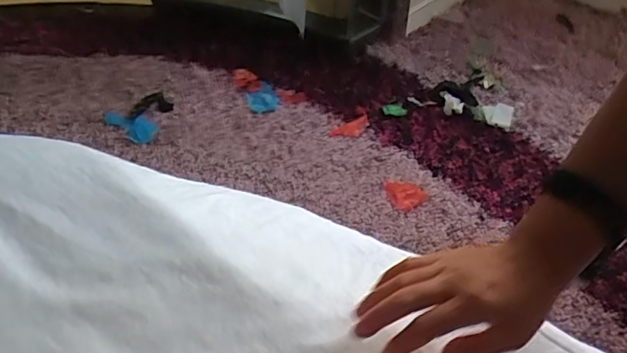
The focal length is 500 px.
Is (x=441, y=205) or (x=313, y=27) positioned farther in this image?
(x=313, y=27)

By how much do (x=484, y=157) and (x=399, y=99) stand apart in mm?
296

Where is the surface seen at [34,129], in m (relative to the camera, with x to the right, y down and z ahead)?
(-0.733, -0.125, 1.322)

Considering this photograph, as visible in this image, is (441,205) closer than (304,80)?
Yes

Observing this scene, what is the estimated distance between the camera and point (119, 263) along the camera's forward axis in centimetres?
45.0

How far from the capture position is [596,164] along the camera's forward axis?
0.388m

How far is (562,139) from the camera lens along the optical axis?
4.392ft

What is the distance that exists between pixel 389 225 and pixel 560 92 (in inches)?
29.11

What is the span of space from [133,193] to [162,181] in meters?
0.041

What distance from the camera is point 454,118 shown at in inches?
53.82

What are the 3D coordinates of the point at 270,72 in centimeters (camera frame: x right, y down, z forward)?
(-12.3, -29.9, 143.8)

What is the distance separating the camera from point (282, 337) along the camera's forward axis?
40.3 cm

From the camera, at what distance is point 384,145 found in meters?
1.317

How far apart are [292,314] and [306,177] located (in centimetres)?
82.5

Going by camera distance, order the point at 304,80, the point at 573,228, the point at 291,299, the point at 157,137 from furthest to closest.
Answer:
the point at 304,80 > the point at 157,137 > the point at 291,299 > the point at 573,228

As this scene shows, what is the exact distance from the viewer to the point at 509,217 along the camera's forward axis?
3.777 ft

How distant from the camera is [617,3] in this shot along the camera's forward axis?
1741 millimetres

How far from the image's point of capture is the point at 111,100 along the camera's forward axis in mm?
1406

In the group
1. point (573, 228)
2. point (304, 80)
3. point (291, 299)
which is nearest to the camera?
point (573, 228)

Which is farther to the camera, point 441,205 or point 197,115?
point 197,115

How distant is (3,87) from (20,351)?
124.7 centimetres

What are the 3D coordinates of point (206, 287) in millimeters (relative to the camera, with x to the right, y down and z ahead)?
(-91, 95, 432)

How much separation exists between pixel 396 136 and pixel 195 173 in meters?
0.530
